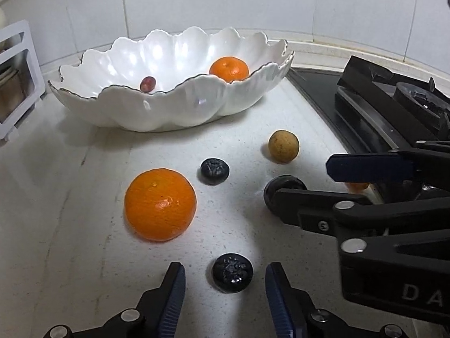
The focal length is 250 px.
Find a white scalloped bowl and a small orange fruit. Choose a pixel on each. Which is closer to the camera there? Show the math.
White scalloped bowl: pixel (179, 105), depth ≈ 18.0 cm
Small orange fruit: pixel (158, 199), depth ≈ 13.6 cm
Compare the depths: 13.6 < 18.0
Closer: small orange fruit
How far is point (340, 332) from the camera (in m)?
0.064
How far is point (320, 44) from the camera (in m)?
0.387
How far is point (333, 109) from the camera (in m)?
0.271
